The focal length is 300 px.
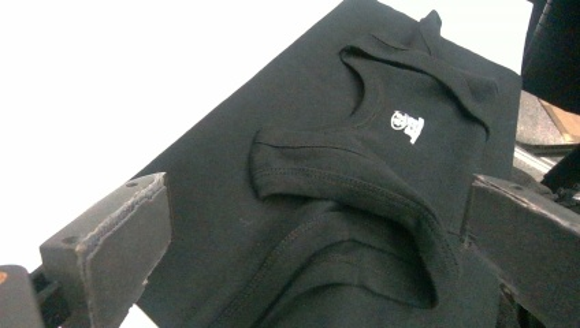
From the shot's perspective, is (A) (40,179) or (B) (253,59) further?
(B) (253,59)

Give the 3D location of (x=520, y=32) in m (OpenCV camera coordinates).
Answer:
(0.309, -0.177, 0.395)

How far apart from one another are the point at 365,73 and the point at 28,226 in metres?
0.248

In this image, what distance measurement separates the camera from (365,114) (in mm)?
225

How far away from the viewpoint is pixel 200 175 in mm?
180

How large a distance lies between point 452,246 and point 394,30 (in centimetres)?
23.6

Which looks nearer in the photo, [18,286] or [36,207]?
[18,286]

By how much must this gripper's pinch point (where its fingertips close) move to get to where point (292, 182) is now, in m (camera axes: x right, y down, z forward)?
(-0.008, 0.003, 0.061)

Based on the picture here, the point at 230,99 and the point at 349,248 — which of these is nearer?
the point at 349,248

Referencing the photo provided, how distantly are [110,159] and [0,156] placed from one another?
56mm

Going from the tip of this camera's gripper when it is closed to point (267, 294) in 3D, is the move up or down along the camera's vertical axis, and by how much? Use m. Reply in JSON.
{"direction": "down", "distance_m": 0.060}

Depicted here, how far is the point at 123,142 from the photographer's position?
0.614 feet

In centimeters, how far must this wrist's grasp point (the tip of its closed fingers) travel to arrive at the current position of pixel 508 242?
6.1

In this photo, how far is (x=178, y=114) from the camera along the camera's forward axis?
20.8 centimetres

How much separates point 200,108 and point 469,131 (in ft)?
0.688

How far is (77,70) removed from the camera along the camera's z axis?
0.211m

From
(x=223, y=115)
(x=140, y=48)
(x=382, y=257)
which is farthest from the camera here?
(x=140, y=48)

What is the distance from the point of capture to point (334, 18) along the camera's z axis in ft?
1.005

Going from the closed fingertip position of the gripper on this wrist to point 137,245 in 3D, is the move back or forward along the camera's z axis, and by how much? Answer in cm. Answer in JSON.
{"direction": "back", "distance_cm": 4.1}

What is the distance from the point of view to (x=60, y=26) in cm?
23.1

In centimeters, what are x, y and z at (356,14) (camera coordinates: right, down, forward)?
(7.1, -16.2, 31.9)

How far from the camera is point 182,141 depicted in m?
0.190

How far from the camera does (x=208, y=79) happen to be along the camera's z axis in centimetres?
23.1

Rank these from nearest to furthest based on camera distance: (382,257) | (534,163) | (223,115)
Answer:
(382,257) → (223,115) → (534,163)

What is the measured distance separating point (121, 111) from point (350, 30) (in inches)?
8.83

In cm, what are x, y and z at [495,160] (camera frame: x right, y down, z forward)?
(17.2, -0.3, 24.6)

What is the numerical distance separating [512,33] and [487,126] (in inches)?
9.51
